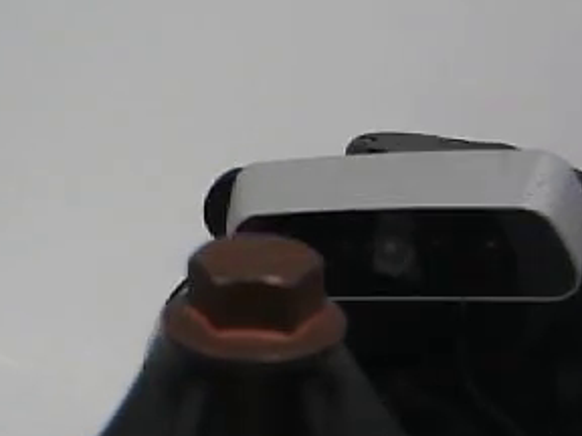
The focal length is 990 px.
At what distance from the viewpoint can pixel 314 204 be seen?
0.206m

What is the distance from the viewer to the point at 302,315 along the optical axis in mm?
108

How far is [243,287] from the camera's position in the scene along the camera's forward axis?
106 mm

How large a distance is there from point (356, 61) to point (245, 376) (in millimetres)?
573

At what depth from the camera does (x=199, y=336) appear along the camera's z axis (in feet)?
0.348

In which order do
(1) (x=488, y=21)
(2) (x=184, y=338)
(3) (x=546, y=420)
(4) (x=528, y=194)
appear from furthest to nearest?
1. (1) (x=488, y=21)
2. (3) (x=546, y=420)
3. (4) (x=528, y=194)
4. (2) (x=184, y=338)

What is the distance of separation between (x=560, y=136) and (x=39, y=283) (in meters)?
0.395

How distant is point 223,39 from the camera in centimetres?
67.0

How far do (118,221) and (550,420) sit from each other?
50.9 cm

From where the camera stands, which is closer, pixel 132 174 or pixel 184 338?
pixel 184 338

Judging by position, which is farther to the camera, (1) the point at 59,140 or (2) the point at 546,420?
(1) the point at 59,140

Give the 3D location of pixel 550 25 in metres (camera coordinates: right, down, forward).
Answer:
(0.163, -0.122, 0.633)

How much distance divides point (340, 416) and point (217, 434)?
15mm

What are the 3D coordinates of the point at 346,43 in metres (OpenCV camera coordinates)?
(0.037, -0.116, 0.657)

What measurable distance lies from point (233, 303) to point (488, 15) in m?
0.564

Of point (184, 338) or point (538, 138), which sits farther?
point (538, 138)

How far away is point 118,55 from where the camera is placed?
27.00 inches

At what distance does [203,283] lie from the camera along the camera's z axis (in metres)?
0.108

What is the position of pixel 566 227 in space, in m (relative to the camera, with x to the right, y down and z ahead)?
(0.054, 0.001, 0.201)

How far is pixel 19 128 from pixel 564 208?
22.74 inches

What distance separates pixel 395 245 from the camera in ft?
0.679

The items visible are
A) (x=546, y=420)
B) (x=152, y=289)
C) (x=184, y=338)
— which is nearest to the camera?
(x=184, y=338)

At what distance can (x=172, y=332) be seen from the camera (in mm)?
107
